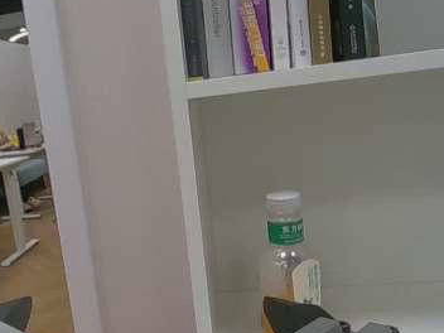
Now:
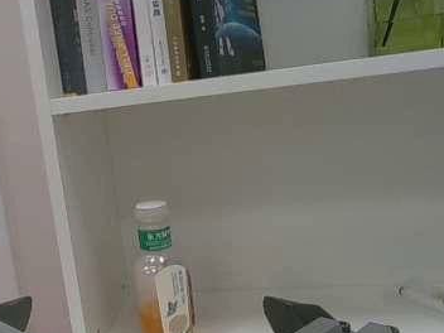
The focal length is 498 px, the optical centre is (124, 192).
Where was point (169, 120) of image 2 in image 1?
[269, 109]
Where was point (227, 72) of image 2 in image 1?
[368, 54]
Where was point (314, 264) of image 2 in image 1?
[420, 259]
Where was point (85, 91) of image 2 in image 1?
[208, 75]
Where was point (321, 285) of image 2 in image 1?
[426, 281]
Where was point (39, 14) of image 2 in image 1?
out of view
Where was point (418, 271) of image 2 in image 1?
out of view
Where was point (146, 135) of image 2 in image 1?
[244, 125]
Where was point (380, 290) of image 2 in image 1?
out of view
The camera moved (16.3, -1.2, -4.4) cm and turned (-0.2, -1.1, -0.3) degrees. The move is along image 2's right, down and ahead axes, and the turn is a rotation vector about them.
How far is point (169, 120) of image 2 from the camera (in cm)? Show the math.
In image 1: (269, 109)
Lens distortion: small
Corrected for the turn = (269, 109) rotated by (0.2, 1.1, 0.3) degrees = (280, 108)
Disparity in x = 280 − 169 = 111 px
Pixels from centre = 280 − 124 = 156 px
Depth = (focal length × move right − pixels from centre × move ahead) ÷ disparity = (498 × 16.3 − 156 × (-4.4)) ÷ 111 = (8117.4 − (-686.4)) ÷ 111 = 8803.8 ÷ 111 = 79.3 cm
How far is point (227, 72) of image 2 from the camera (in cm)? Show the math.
In image 1: (368, 54)
Lens distortion: small
Corrected for the turn = (368, 54) rotated by (0.2, 1.1, 0.3) degrees = (381, 52)
Disparity in x = 381 − 227 = 154 px
Pixels from centre = 381 − 124 = 257 px
Depth = (focal length × move right − pixels from centre × move ahead) ÷ disparity = (498 × 16.3 − 257 × (-4.4)) ÷ 154 = (8117.4 − (-1130.8)) ÷ 154 = 9248.2 ÷ 154 = 60.1 cm
